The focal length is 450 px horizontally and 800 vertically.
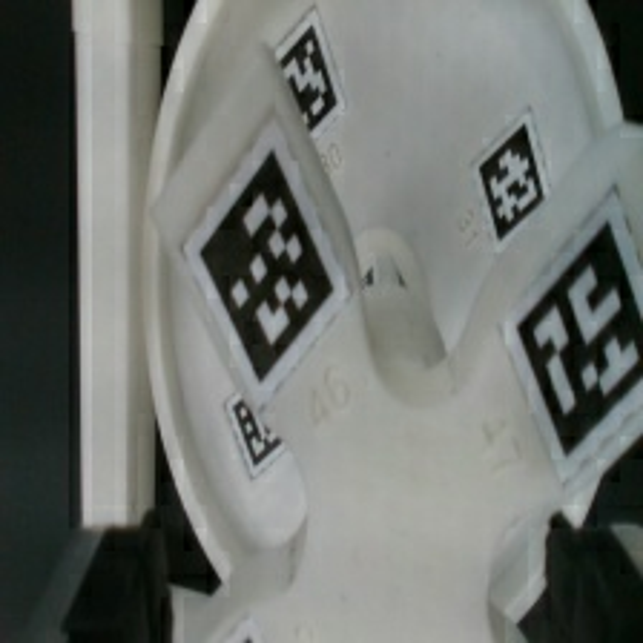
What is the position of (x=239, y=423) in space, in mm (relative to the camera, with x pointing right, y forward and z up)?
(-41, 217, -29)

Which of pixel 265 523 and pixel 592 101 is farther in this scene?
pixel 265 523

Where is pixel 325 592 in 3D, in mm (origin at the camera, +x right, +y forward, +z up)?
(0, 102, -35)

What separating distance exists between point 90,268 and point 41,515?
0.10 m

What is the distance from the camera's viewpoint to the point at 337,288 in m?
0.09

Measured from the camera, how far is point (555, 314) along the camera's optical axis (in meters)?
0.09

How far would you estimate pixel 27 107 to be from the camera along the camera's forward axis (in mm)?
201

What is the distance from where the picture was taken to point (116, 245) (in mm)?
181

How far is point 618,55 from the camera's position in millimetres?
182

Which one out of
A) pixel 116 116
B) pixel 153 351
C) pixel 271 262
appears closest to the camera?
pixel 271 262

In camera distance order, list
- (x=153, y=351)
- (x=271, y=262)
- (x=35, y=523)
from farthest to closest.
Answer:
(x=35, y=523) > (x=153, y=351) > (x=271, y=262)

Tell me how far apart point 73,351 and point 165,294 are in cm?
5.7

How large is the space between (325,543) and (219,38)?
0.13 meters

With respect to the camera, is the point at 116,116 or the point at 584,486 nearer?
the point at 584,486

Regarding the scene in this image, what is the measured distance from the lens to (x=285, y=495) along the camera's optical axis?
0.22 m

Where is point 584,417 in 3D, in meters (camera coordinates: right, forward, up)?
(0.052, 0.092, -0.012)

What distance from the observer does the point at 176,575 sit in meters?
0.24

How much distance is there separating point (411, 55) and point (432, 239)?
4.4 centimetres

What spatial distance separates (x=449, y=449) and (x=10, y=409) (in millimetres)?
227

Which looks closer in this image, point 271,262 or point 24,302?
point 271,262

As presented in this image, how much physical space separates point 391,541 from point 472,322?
3.2cm

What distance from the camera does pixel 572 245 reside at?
3.40 inches

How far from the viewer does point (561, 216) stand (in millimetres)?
88
